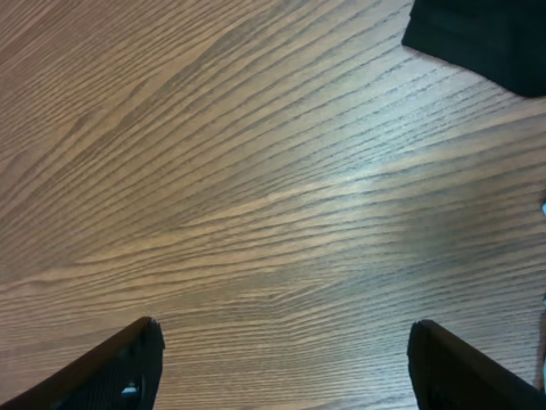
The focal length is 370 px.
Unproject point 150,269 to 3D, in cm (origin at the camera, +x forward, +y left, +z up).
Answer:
(32.9, 10.7, -5.7)

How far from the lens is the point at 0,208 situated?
1.310 ft

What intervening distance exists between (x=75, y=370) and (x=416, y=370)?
75 millimetres

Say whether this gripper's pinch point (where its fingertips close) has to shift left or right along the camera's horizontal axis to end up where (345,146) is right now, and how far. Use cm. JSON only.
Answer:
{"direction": "right", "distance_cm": 4.5}

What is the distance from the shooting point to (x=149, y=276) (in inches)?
13.02

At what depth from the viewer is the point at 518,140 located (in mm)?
203

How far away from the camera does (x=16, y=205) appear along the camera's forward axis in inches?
15.23

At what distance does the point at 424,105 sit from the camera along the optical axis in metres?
0.219

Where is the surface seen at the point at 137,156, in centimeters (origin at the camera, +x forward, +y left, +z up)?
(31.3, 11.4, 4.1)

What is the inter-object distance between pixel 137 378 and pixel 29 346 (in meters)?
0.436

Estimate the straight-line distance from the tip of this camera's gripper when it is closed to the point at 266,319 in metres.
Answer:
0.203

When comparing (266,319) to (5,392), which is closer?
(266,319)

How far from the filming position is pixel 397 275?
243 mm

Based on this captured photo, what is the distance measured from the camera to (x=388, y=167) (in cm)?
23.4

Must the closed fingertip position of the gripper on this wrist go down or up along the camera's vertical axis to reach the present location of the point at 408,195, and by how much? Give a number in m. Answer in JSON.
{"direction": "up", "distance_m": 0.041}

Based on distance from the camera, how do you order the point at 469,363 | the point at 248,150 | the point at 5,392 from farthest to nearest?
the point at 5,392 > the point at 248,150 > the point at 469,363

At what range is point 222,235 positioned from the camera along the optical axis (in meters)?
0.292

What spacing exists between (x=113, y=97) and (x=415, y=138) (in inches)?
9.61

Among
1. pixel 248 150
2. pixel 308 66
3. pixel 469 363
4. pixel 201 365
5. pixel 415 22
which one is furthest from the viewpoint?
pixel 201 365

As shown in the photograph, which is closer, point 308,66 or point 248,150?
point 308,66

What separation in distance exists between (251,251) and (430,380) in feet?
0.688

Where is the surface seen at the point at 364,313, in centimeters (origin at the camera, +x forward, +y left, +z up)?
(25.7, -6.4, -7.6)

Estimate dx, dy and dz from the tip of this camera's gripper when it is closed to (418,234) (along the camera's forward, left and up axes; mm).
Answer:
(139, -90, 16)

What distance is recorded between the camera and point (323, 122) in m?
0.245

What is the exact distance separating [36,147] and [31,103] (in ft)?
0.136

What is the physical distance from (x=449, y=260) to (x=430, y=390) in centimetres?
16.6
